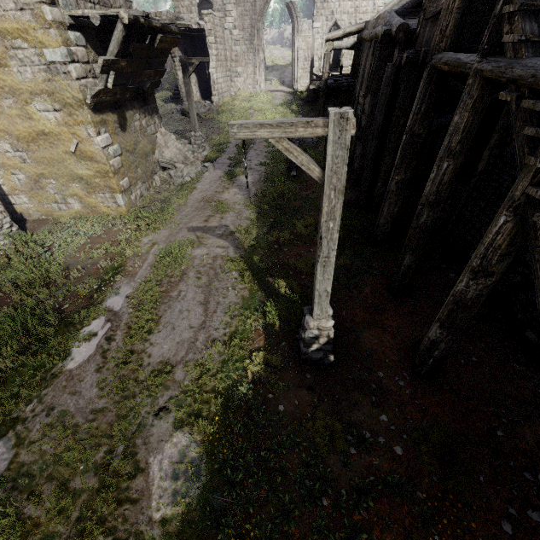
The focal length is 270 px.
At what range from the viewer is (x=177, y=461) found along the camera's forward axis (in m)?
4.60

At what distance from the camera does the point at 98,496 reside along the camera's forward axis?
427cm

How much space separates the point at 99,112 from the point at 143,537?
1200 cm

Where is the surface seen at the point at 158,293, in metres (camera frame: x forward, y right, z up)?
(7.79, -3.18, -0.66)

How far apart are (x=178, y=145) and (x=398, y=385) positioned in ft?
50.0

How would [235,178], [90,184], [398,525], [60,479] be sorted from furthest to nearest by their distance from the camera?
[235,178] → [90,184] → [60,479] → [398,525]

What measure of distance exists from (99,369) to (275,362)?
3.89 metres

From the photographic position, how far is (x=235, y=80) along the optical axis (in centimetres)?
2847

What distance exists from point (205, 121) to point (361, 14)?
17.5 metres

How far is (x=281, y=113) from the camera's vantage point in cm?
2244

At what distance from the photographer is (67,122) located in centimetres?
948

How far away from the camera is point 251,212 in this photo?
11100 millimetres

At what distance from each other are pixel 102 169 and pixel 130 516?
1074 centimetres

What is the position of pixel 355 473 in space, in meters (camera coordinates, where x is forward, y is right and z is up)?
(4.47, 1.40, -3.33)

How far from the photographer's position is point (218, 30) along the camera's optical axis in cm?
2466

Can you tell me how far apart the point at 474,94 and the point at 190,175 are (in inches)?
481

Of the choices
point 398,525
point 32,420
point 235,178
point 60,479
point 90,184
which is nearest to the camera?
point 398,525

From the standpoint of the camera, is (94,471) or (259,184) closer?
(94,471)

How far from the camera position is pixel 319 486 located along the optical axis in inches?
171

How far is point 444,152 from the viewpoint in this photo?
17.1 ft

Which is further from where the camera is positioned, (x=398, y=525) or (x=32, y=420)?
(x=32, y=420)

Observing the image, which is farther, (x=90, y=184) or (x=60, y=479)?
(x=90, y=184)

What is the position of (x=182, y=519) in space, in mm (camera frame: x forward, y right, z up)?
(4058, -1294, -3721)
